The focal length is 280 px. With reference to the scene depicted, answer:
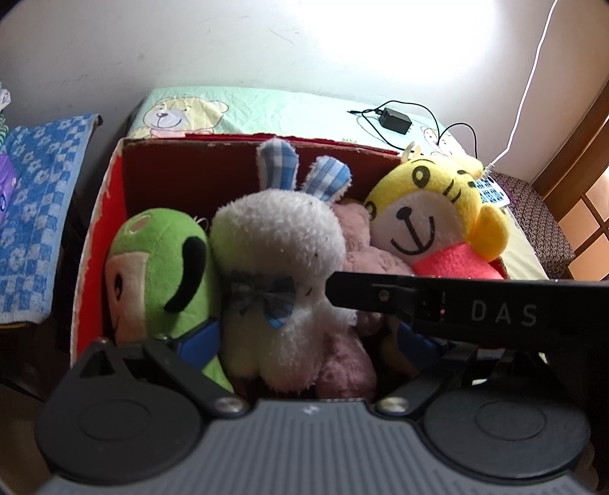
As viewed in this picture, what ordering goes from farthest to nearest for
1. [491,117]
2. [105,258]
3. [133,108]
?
1. [491,117]
2. [133,108]
3. [105,258]

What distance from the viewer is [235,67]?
1.558ft

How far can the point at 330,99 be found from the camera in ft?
1.903

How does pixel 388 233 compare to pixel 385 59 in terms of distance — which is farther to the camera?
pixel 385 59

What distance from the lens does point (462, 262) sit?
18.7cm

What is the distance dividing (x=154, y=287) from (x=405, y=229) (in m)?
0.172

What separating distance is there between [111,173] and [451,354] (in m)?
0.198

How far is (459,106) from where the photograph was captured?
691 mm

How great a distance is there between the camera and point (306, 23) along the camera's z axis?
0.429 metres

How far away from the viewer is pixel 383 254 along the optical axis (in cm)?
20.6

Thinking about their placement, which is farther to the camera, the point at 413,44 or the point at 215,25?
the point at 413,44

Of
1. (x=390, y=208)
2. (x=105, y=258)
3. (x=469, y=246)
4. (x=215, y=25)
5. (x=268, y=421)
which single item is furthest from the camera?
(x=215, y=25)

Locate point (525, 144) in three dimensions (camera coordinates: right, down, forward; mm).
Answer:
(913, -468, 897)

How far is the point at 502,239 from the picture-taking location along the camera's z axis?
0.180 m

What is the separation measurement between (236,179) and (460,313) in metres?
0.185

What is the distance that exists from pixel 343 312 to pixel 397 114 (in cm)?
55.7

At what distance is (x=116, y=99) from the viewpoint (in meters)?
0.425

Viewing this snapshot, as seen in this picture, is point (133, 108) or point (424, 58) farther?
point (424, 58)

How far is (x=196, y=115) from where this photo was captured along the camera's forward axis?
40.8cm

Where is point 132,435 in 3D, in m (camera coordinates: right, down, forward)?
(-0.038, 0.038, 0.041)

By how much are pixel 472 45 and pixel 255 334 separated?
32.70 inches

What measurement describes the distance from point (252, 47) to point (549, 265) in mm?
1177

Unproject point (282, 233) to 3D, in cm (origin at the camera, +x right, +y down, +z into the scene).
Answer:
(-1.6, -1.0, 14.5)
